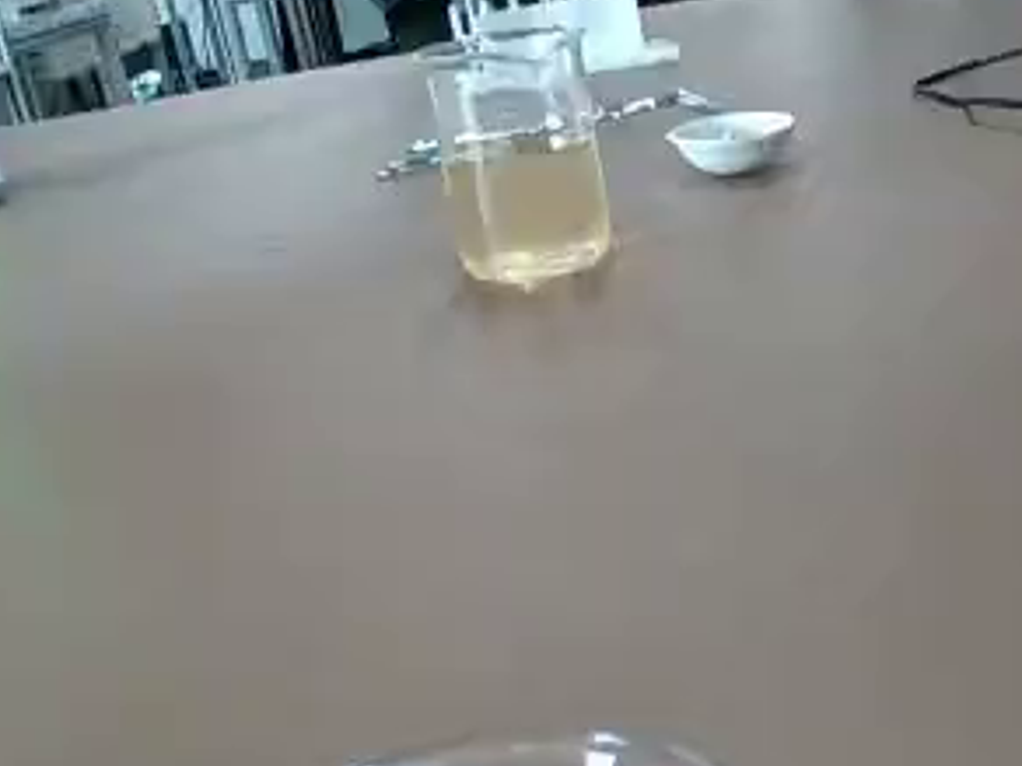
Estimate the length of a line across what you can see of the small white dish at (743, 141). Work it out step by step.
Real span ≈ 5.9 cm
Opposite edges: (673, 145), (785, 145)
Span in pixels = 785 - 673 = 112 px
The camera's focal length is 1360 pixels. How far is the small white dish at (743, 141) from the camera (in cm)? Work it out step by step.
Depth = focal length × real span / span in pixels = 1360 × 5.9 / 112 = 71.6 cm
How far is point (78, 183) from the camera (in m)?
1.091
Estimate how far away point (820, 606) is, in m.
0.308
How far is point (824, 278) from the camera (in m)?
0.544
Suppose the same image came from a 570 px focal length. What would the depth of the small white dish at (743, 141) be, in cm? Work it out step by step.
Depth = focal length × real span / span in pixels = 570 × 5.9 / 112 = 30.0 cm
